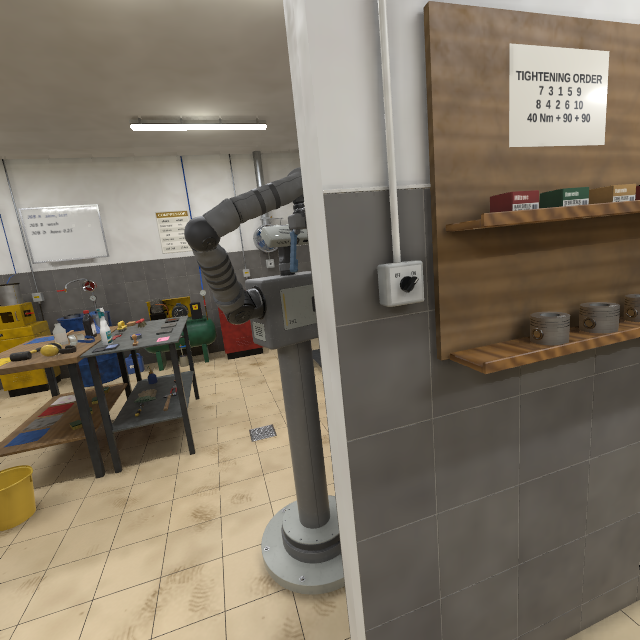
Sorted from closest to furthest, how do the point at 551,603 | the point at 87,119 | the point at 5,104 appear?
the point at 551,603 → the point at 5,104 → the point at 87,119

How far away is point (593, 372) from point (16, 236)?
19.574ft

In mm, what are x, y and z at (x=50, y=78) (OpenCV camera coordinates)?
(-2070, -1855, 2676)

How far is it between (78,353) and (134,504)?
3.430 ft

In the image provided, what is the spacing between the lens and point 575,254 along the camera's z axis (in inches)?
35.78

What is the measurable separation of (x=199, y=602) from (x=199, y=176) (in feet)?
16.25

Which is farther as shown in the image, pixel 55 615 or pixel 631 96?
pixel 55 615

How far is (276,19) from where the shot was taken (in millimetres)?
2275

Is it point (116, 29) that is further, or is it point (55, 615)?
point (116, 29)

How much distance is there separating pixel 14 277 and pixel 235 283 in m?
5.02

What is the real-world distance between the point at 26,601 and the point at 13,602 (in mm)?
60

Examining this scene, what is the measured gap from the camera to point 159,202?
16.081 feet

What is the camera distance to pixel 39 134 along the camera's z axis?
12.096 ft

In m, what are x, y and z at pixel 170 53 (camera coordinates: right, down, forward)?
(-1.081, -1.927, 2.520)

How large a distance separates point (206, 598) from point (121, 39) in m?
3.26

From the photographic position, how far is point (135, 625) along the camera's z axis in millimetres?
1394

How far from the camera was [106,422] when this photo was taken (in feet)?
7.83

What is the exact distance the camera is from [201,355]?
5352 millimetres

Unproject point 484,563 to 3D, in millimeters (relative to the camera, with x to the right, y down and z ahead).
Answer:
(480, 710, 1016)

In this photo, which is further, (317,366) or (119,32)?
(317,366)

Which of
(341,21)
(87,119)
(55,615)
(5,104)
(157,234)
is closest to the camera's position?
(341,21)

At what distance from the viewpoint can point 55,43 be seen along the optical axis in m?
2.28

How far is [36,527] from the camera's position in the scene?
6.579 feet
